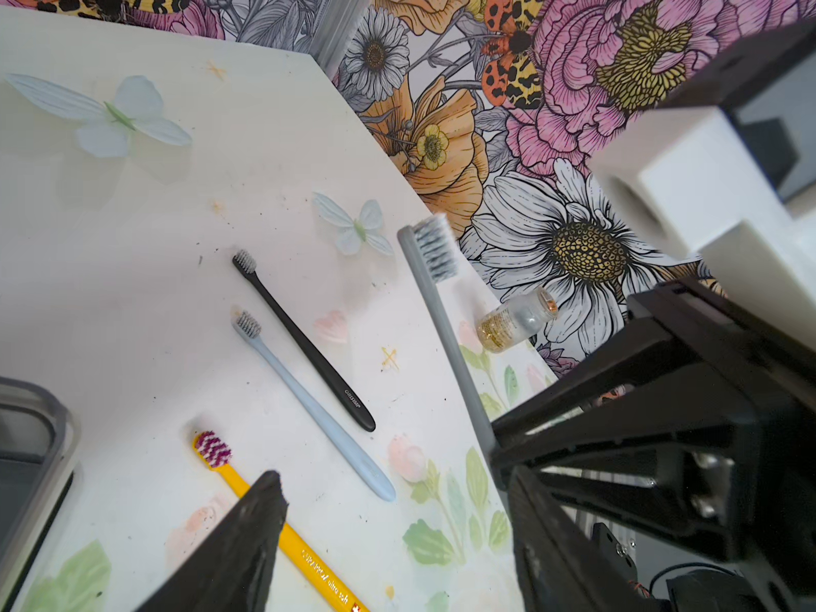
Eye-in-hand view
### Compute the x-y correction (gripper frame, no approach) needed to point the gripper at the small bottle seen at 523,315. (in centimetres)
The sideways and vertical offset from the gripper's axis to the small bottle seen at 523,315 is 15.3cm to the right and 12.2cm down.

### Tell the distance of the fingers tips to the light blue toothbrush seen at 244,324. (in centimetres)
21.6cm in a straight line.

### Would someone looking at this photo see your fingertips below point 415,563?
No.

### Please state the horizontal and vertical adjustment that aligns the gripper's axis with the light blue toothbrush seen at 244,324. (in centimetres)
Move the gripper 12.2cm to the left and 5.3cm down.

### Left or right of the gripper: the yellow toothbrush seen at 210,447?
Pretty sure it's left.

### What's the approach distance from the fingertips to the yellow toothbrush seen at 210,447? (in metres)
Around 0.088m to go.

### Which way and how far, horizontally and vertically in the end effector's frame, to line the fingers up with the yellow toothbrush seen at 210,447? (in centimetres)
To line the gripper up with the yellow toothbrush seen at 210,447 in its own frame, it should move 11.6cm to the left and 8.6cm down.

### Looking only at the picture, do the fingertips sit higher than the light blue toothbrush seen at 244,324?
No.

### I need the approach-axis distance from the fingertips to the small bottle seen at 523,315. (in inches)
The small bottle seen at 523,315 is 12.0in ahead.

